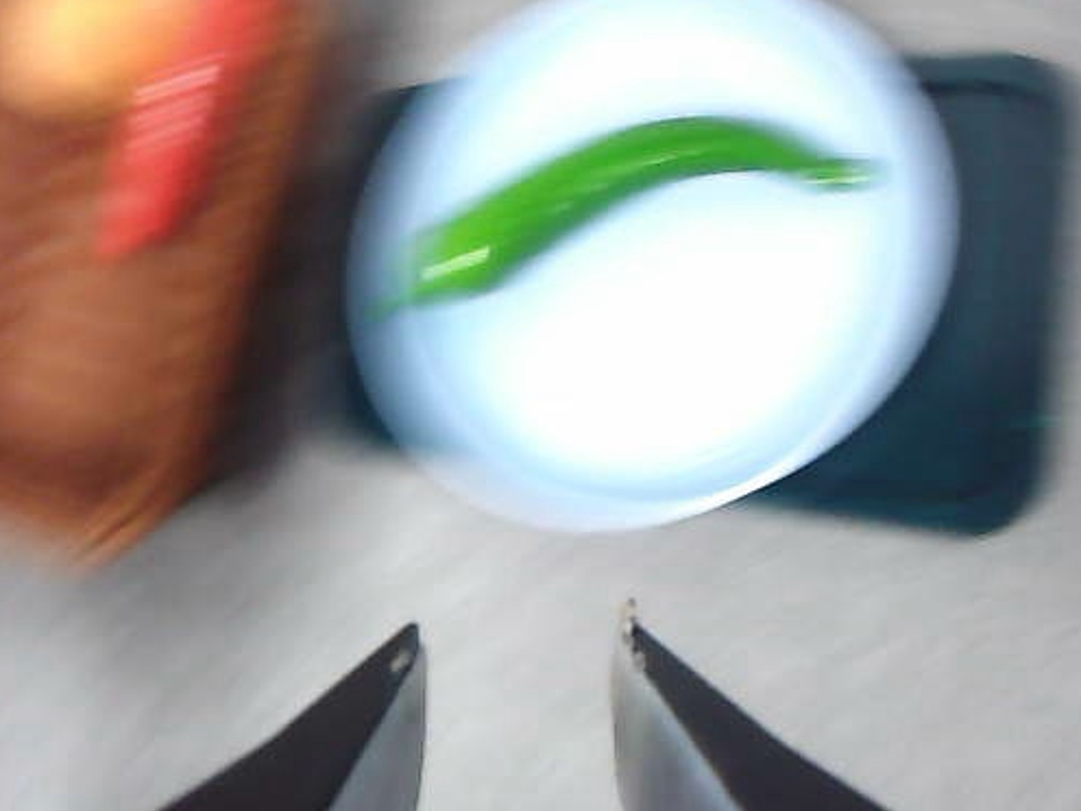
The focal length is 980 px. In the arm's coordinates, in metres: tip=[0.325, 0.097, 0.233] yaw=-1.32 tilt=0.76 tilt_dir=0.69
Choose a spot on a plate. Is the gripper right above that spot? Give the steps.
Plate: pixel (705, 336)
Going straight down, the gripper lands at: (769, 740)
Offset right in the image ~ -0.011 m
Offset up in the image ~ 0.137 m
Image right, in the arm's axes = (cos(yaw), sin(yaw)) = (cos(-1.32), sin(-1.32)) = (0.248, -0.969)
Image up, in the arm's axes = (-sin(yaw), cos(yaw)) = (0.969, 0.248)
Move = offset right * image right + offset up * image up = -0.011 * (0.248, -0.969) + 0.137 * (0.969, 0.248) = (0.130, 0.045) m
Goal = tip + move = (0.325, 0.097) + (0.130, 0.045) = (0.455, 0.142) m
Length of the move = sqrt(0.130**2 + 0.045**2) = 0.138 m
Lined up (within 0.02 m)? 0.138 >= 0.02, so no
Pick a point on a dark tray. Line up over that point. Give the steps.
Dark tray: pixel (946, 456)
Going straight down, the gripper lands at: (769, 740)
Offset right in the image ~ 0.061 m
Offset up in the image ~ 0.086 m
Image right, in the arm's axes = (cos(yaw), sin(yaw)) = (cos(-1.32), sin(-1.32)) = (0.248, -0.969)
Image up, in the arm's axes = (-sin(yaw), cos(yaw)) = (0.969, 0.248)
Move = offset right * image right + offset up * image up = 0.061 * (0.248, -0.969) + 0.086 * (0.969, 0.248) = (0.098, -0.038) m
Goal = tip + move = (0.325, 0.097) + (0.098, -0.038) = (0.423, 0.059) m
Length of the move = sqrt(0.098**2 + (-0.038)**2) = 0.105 m
Lined up to begin with (within 0.02 m)? 0.105 >= 0.02, so no
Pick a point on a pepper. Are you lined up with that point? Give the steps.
Pepper: pixel (463, 256)
Going straight down, the gripper lands at: (769, 740)
Offset right in the image ~ -0.093 m
Offset up in the image ~ 0.169 m
Image right, in the arm's axes = (cos(yaw), sin(yaw)) = (cos(-1.32), sin(-1.32)) = (0.248, -0.969)
Image up, in the arm's axes = (-sin(yaw), cos(yaw)) = (0.969, 0.248)
Move = offset right * image right + offset up * image up = -0.093 * (0.248, -0.969) + 0.169 * (0.969, 0.248) = (0.141, 0.132) m
Goal = tip + move = (0.325, 0.097) + (0.141, 0.132) = (0.466, 0.229) m
Length of the move = sqrt(0.141**2 + 0.132**2) = 0.193 m
Lined up (within 0.02 m)? 0.193 >= 0.02, so no
